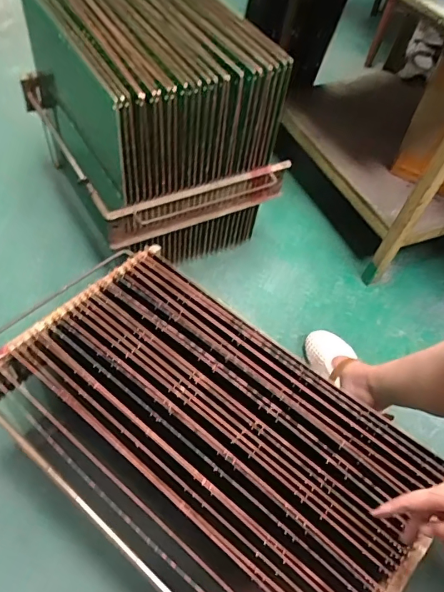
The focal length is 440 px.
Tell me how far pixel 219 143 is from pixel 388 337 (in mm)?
531

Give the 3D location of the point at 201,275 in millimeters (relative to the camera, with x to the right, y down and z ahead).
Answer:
(-48, -39, 1030)

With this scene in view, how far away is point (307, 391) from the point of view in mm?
618

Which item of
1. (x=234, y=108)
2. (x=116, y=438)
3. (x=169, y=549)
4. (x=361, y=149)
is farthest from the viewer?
(x=361, y=149)

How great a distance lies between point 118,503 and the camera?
483mm

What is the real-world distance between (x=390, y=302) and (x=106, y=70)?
2.425 feet

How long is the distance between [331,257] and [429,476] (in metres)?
0.67

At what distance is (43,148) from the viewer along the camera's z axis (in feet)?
3.98

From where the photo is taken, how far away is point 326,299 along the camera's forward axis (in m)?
1.05

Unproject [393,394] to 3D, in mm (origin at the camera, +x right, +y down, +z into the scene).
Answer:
(277, 165, 733)

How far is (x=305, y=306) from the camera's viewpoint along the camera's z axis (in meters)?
1.03

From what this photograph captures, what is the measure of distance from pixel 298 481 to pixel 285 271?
63.6cm

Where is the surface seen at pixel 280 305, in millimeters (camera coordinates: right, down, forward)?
(129, 29, 1031)

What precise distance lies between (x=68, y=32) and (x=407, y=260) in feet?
2.97

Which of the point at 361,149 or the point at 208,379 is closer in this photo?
the point at 208,379

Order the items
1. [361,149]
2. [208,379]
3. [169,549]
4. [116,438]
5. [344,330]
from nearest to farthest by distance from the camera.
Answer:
1. [169,549]
2. [116,438]
3. [208,379]
4. [344,330]
5. [361,149]

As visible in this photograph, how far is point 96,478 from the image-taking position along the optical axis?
19.61 inches

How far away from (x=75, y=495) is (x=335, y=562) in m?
0.34

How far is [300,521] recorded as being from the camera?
1.651ft

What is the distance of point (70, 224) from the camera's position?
108.4cm

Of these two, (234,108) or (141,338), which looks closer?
(141,338)

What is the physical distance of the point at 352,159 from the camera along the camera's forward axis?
44.49 inches

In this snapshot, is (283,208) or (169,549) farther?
(283,208)
